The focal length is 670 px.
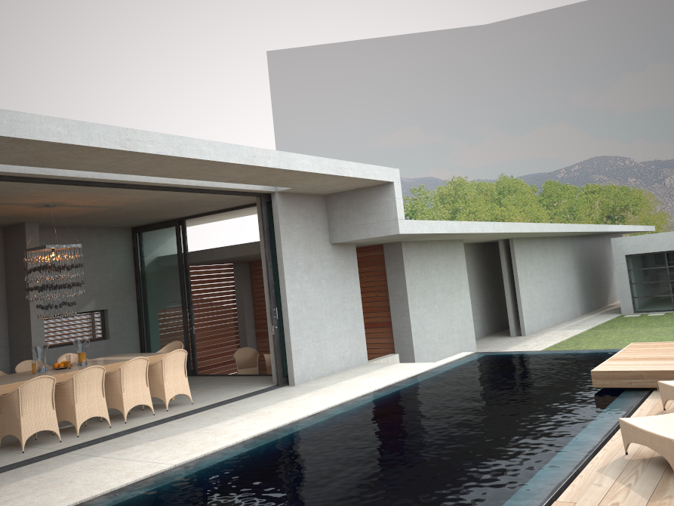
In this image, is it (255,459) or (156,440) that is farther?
(156,440)

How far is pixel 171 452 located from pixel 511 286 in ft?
50.2

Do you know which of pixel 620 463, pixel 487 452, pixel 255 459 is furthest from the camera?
pixel 255 459

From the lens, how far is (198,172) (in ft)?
28.7

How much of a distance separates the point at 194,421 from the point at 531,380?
472 centimetres

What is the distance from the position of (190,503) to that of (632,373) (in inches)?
212

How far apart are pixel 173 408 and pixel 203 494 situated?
4432mm

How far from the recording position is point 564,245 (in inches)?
980

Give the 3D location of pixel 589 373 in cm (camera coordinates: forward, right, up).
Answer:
(963, 358, -170)

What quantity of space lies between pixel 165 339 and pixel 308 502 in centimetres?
945

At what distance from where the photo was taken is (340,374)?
1206 centimetres

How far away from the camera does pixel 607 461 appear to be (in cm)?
560

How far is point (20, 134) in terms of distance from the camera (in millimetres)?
6023

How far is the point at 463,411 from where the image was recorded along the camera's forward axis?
26.3ft

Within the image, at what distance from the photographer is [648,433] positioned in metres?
5.30

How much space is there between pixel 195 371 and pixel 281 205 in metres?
4.43

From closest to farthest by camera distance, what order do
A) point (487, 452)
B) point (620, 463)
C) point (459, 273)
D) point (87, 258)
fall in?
point (620, 463) → point (487, 452) → point (87, 258) → point (459, 273)

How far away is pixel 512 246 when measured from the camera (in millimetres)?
20552

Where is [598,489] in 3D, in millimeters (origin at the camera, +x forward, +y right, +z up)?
(4973, 1891, -1703)

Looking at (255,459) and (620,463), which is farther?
(255,459)

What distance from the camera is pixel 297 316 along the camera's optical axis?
11.5m

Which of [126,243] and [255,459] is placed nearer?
[255,459]

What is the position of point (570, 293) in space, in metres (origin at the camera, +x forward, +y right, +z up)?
(24.77, 8.58, -1.47)
